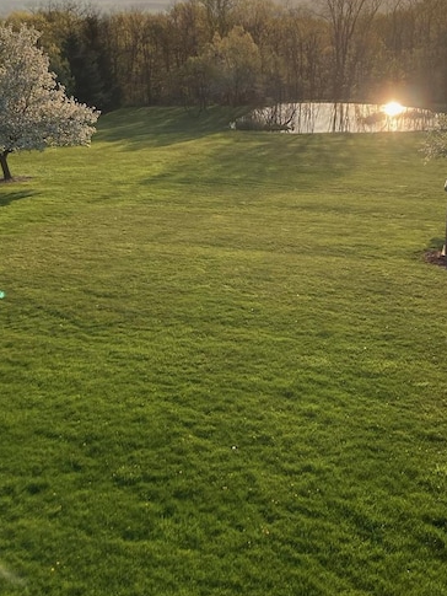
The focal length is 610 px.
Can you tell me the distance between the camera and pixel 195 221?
29489 mm

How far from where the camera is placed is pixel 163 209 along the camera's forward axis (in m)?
31.9

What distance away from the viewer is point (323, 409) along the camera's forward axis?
46.2ft

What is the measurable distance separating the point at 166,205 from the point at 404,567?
2494 centimetres

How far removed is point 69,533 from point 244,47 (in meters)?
71.5

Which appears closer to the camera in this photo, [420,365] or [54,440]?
[54,440]

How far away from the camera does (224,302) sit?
777 inches

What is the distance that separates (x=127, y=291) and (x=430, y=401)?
33.2 ft

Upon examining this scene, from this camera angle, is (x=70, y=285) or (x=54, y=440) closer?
(x=54, y=440)

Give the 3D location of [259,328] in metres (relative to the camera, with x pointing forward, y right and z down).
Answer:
(17.97, 1.03, 0.82)

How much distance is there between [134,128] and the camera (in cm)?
6763

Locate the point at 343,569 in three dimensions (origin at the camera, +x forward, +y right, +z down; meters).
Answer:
(10.13, 1.80, 4.07)

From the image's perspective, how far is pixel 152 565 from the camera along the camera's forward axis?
10.0 m

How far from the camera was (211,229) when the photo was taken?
92.4 feet

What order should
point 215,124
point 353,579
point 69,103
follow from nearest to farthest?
point 353,579 → point 69,103 → point 215,124

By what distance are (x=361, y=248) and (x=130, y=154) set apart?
2983cm

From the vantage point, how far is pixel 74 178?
39.6 meters

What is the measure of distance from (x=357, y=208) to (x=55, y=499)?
994 inches

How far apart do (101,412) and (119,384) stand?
124cm

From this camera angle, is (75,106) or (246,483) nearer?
(246,483)

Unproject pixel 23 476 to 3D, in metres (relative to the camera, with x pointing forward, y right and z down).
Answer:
(11.86, -3.77, 3.29)

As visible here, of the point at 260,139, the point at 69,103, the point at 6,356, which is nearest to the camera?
the point at 6,356

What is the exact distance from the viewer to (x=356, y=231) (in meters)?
28.1
